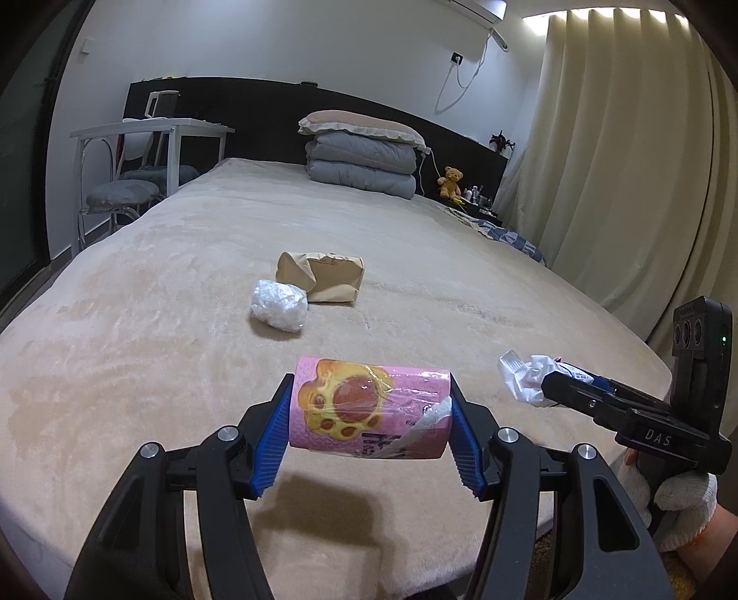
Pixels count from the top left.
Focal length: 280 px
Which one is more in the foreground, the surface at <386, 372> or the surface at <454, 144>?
the surface at <386, 372>
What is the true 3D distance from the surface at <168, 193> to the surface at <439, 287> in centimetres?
around 96.3 cm
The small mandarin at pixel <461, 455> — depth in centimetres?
I can't answer that: there isn't a small mandarin in the photo.
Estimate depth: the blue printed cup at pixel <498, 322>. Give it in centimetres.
There isn't a blue printed cup in this view.
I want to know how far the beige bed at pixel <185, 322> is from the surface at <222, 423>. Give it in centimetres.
around 11.9 cm
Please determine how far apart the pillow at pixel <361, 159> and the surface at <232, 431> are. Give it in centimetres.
around 151.7 cm
